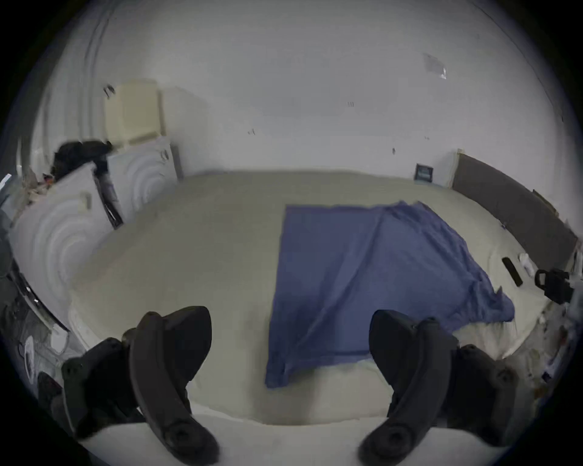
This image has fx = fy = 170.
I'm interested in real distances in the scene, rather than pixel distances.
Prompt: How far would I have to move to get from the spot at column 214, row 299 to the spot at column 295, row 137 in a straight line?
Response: 104 cm

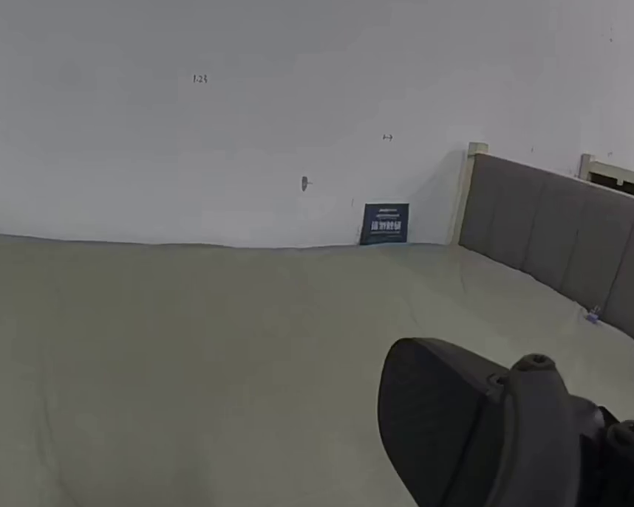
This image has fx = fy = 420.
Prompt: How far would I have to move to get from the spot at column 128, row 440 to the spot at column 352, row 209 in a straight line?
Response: 102 cm

